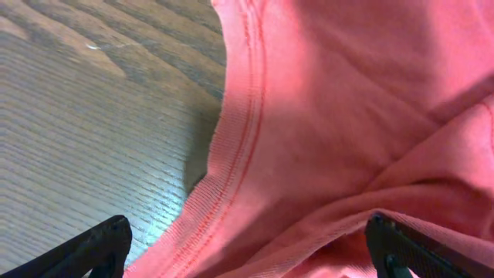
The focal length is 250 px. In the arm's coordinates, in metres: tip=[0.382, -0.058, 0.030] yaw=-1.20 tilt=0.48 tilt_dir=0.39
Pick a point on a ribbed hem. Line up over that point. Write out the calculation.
Ribbed hem: pixel (232, 155)
Where the gripper would land: (247, 204)
Gap right in the picture ≈ -0.008 m
Gap up in the picture ≈ 0.026 m
Picture right, in the arm's axes = (cos(yaw), sin(yaw)) = (cos(-1.20), sin(-1.20)) = (0.362, -0.932)
Picture up, in the arm's axes = (-sin(yaw), cos(yaw)) = (0.932, 0.362)
Move = gap right × picture right + gap up × picture up = -0.008 × (0.362, -0.932) + 0.026 × (0.932, 0.362) = (0.021, 0.017) m
Target = tip + move = (0.382, -0.058) + (0.021, 0.017) = (0.403, -0.041) m
Distance to move = √(0.021² + 0.017²) = 0.027 m
Lined up to begin with (within 0.02 m)? 0.027 ≥ 0.02, so no
